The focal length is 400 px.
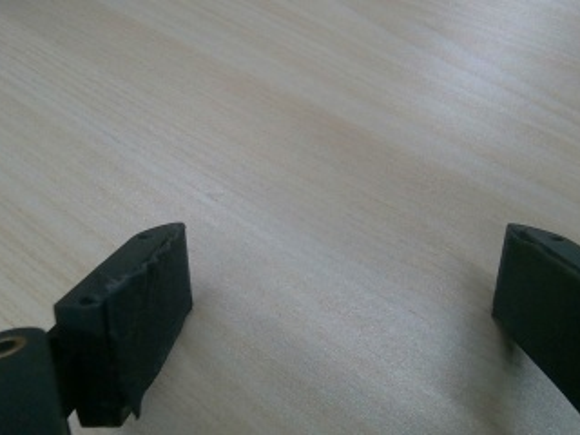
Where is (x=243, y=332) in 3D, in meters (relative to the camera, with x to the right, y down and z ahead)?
(-0.012, 0.030, 0.102)

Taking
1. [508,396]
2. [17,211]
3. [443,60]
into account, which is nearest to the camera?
[508,396]

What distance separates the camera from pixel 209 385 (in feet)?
0.315

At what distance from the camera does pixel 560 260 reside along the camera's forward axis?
0.224 ft

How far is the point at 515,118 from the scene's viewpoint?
13.2 cm

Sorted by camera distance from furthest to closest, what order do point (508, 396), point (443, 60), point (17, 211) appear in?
1. point (443, 60)
2. point (17, 211)
3. point (508, 396)

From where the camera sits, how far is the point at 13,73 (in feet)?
0.491

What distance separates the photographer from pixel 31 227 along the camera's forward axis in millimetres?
118

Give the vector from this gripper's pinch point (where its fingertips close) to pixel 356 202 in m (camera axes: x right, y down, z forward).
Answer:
(0.007, -0.011, 0.006)

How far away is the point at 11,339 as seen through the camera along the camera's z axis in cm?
5.8

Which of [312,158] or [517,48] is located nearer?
[312,158]

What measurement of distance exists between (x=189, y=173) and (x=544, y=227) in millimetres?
109

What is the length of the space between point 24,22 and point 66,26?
0.018 metres

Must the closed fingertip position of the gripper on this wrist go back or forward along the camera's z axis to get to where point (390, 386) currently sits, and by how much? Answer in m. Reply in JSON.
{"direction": "back", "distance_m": 0.018}

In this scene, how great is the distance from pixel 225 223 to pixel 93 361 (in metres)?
0.060

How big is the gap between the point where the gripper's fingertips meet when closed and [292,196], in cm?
2.0

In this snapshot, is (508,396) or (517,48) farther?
(517,48)

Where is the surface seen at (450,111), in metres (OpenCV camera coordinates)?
(0.056, -0.037, 0.134)

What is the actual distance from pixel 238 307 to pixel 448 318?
0.181ft

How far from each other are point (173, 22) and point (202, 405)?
143mm

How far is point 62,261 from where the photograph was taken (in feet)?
0.370

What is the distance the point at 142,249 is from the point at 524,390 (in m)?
0.094

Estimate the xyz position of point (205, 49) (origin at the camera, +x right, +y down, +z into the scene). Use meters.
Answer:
(-0.032, -0.065, 0.153)

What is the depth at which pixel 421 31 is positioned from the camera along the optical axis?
0.155m

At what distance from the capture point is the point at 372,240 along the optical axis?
0.112m

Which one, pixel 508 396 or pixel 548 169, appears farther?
pixel 548 169

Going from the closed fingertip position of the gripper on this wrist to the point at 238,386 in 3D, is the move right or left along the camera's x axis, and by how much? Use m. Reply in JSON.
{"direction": "left", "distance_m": 0.026}
